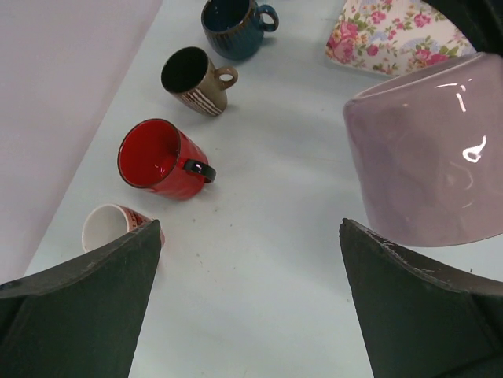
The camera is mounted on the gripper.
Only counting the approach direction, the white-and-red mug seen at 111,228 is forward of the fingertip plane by thirteen centimetres.
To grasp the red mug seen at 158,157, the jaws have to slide left.
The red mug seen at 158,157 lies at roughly forty-three centimetres from the camera.
